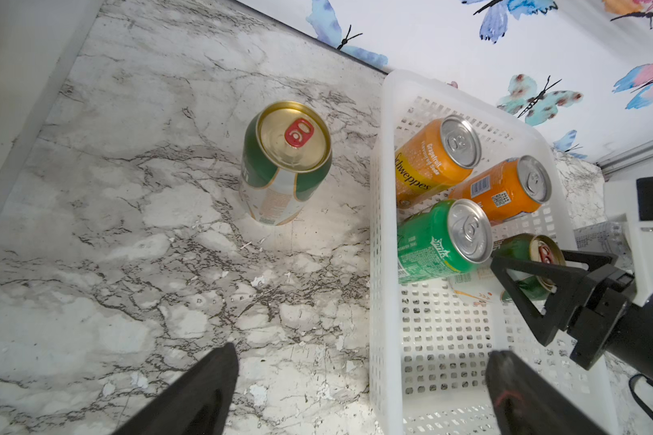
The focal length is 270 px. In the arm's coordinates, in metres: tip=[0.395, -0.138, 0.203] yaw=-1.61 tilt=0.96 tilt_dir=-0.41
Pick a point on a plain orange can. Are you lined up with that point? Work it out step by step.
Plain orange can: pixel (436, 159)
Going straight down, the gripper lands at: (270, 343)
Error right in the image ≈ 0.113 m
Error up in the image ≈ 0.148 m
Image right, in the arm's axes = (cos(yaw), sin(yaw)) = (cos(-1.61), sin(-1.61)) = (-0.039, -0.999)
Image up, in the arm's axes = (-sin(yaw), cos(yaw)) = (0.999, -0.039)
Move = error right × image right + error up × image up = 0.113 × (-0.039, -0.999) + 0.148 × (0.999, -0.039) = (0.143, -0.119) m
Goal = tip + move = (0.395, -0.138) + (0.143, -0.119) = (0.538, -0.257) m
Length of the move = √(0.143² + (-0.119)²) = 0.186 m
Lined up (within 0.02 m)? 0.186 ≥ 0.02, so no
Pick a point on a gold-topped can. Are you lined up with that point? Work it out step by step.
Gold-topped can: pixel (286, 155)
Going straight down, the gripper lands at: (270, 343)
Error right in the image ≈ -0.022 m (measured in the arm's xy plane; from this camera angle, the point appears right of the landing spot)
Error up in the image ≈ 0.113 m
Image right, in the arm's axes = (cos(yaw), sin(yaw)) = (cos(-1.61), sin(-1.61)) = (-0.039, -0.999)
Image up, in the arm's axes = (-sin(yaw), cos(yaw)) = (0.999, -0.039)
Move = error right × image right + error up × image up = -0.022 × (-0.039, -0.999) + 0.113 × (0.999, -0.039) = (0.114, 0.018) m
Goal = tip + move = (0.395, -0.138) + (0.114, 0.018) = (0.509, -0.120) m
Length of the move = √(0.114² + 0.018²) = 0.115 m
Lined up (within 0.02 m)? 0.115 ≥ 0.02, so no
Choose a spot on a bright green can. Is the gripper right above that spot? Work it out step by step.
Bright green can: pixel (444, 238)
Going straight down, the gripper lands at: (270, 343)
Error right in the image ≈ 0.109 m
Error up in the image ≈ 0.074 m
Image right, in the arm's axes = (cos(yaw), sin(yaw)) = (cos(-1.61), sin(-1.61)) = (-0.039, -0.999)
Image up, in the arm's axes = (-sin(yaw), cos(yaw)) = (0.999, -0.039)
Move = error right × image right + error up × image up = 0.109 × (-0.039, -0.999) + 0.074 × (0.999, -0.039) = (0.070, -0.112) m
Goal = tip + move = (0.395, -0.138) + (0.070, -0.112) = (0.465, -0.250) m
Length of the move = √(0.070² + (-0.112)²) = 0.132 m
Lined up (within 0.02 m)? 0.132 ≥ 0.02, so no
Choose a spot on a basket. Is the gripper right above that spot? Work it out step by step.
Basket: pixel (434, 337)
Going straight down, the gripper lands at: (270, 343)
Error right in the image ≈ 0.186 m
Error up in the image ≈ 0.002 m
Image right, in the arm's axes = (cos(yaw), sin(yaw)) = (cos(-1.61), sin(-1.61)) = (-0.039, -0.999)
Image up, in the arm's axes = (-sin(yaw), cos(yaw)) = (0.999, -0.039)
Move = error right × image right + error up × image up = 0.186 × (-0.039, -0.999) + 0.002 × (0.999, -0.039) = (-0.005, -0.186) m
Goal = tip + move = (0.395, -0.138) + (-0.005, -0.186) = (0.390, -0.324) m
Length of the move = √((-0.005)² + (-0.186)²) = 0.186 m
Lined up (within 0.02 m)? 0.186 ≥ 0.02, so no
